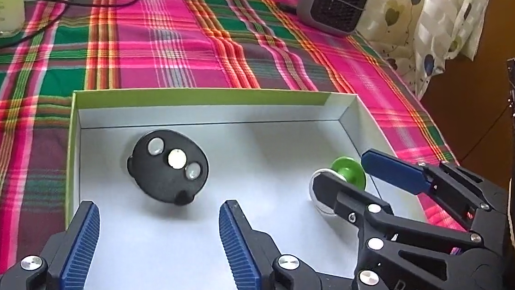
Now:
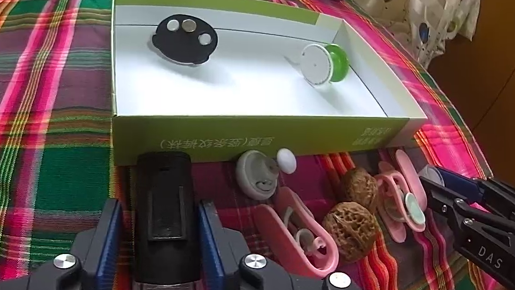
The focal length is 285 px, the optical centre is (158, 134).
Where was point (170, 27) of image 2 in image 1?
[152, 149]
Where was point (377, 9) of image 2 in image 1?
[379, 32]
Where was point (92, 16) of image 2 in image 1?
[53, 112]
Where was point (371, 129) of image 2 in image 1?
hidden
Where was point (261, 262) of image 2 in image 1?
on the gripper
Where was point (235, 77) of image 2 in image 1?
hidden
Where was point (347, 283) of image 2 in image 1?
on the gripper
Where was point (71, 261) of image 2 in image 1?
on the gripper
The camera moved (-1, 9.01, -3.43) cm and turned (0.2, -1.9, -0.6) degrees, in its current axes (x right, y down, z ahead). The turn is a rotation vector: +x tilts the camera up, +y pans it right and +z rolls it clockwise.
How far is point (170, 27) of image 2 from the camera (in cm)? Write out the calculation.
Same point in image 1: (152, 149)
Lens distortion: too large to triangulate
Depth by eye ≈ 20.1 cm
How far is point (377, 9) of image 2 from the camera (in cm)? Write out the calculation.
Same point in image 1: (379, 32)
Lens distortion: too large to triangulate
Depth by eye ≈ 54.5 cm
